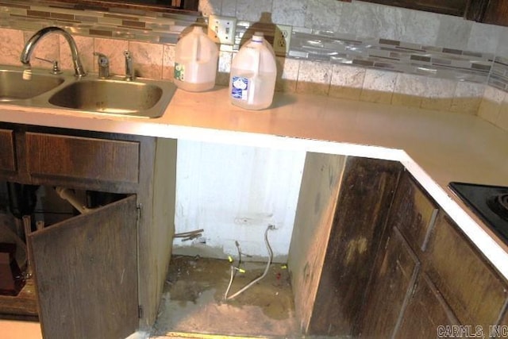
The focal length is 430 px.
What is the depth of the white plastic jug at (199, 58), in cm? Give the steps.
Opposite edges: (199, 26), (193, 92)
Physical size ≈ 24.2 cm
Apparent size = √((199 − 193)² + (92 − 26)²) = 66 px
Depth = focal length × physical size / apparent size = 430 × 24.2 / 66 = 157.7 cm
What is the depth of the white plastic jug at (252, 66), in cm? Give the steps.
Opposite edges: (257, 32), (250, 109)
Physical size ≈ 27.0 cm
Apparent size = √((257 − 250)² + (109 − 32)²) = 77 px
Depth = focal length × physical size / apparent size = 430 × 27.0 / 77 = 150.8 cm
